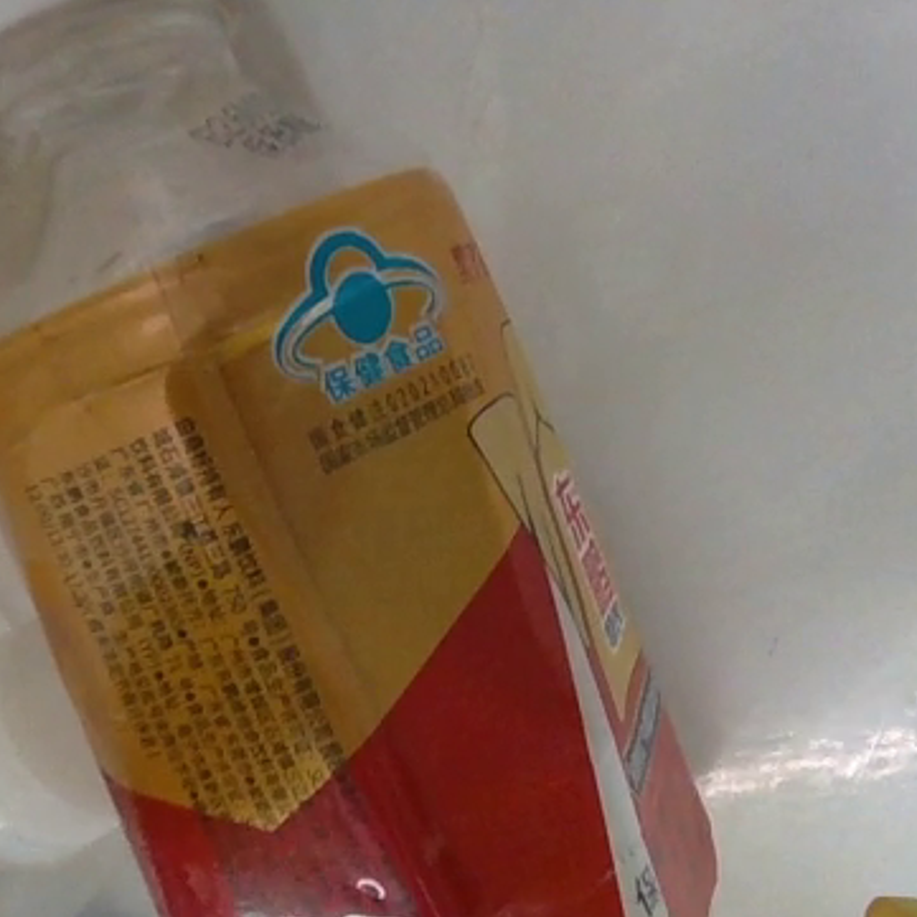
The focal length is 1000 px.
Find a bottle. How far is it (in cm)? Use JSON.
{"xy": [341, 715], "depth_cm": 8.5}
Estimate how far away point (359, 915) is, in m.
0.090
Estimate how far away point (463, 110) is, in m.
0.117
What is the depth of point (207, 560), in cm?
8.2
